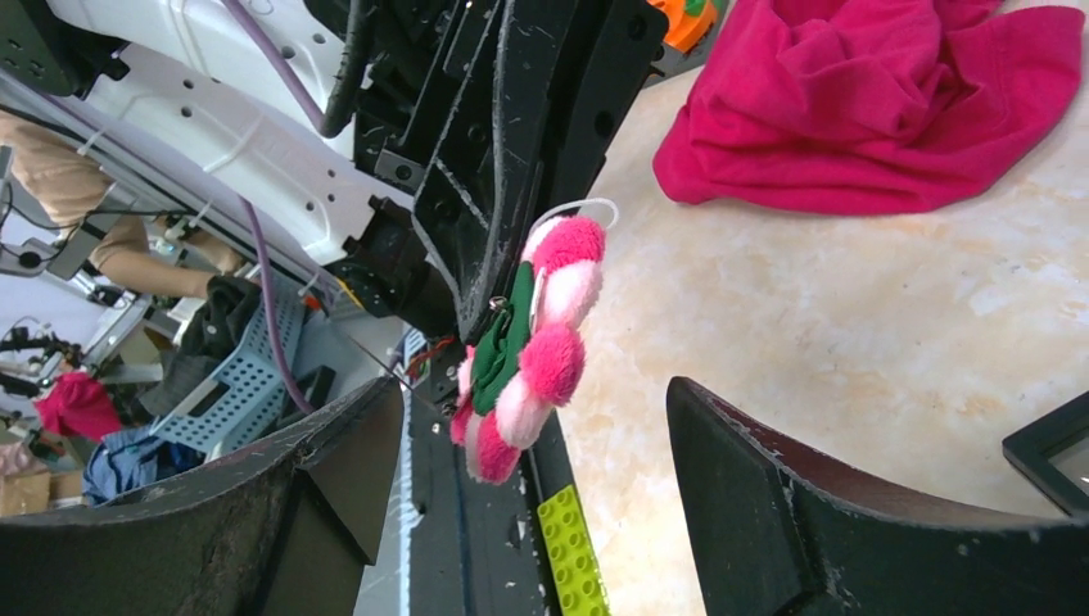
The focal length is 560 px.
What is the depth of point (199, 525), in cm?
6.2
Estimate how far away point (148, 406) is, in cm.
80.6
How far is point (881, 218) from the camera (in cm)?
32.3
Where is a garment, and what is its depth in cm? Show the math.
Position in the image: (77, 411)
Edge pixels: (59, 378), (90, 440)
Apparent size = √((90 − 59)² + (440 − 378)²) = 69 px
Physical size ≈ 29.1 cm
Distance = focal length × physical size / apparent size = 560 × 29.1 / 69 = 236.2 cm
